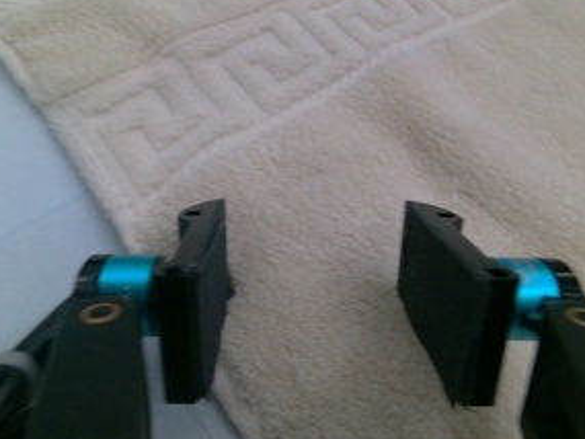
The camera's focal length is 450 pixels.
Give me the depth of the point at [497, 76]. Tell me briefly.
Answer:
17.1 cm, roughly.
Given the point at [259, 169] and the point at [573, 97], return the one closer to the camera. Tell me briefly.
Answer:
The point at [259, 169].
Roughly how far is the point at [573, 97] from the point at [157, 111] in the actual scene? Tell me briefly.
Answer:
About 15.3 cm apart.
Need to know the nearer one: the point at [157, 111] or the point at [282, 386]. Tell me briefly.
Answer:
The point at [282, 386], by the look of it.
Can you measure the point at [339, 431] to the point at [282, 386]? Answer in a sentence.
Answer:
They're about 1.6 cm apart.
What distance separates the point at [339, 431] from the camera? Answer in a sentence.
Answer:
The point at [339, 431] sits about 9.9 cm away.
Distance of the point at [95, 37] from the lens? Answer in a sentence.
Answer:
The camera is 14.6 cm from the point at [95, 37].
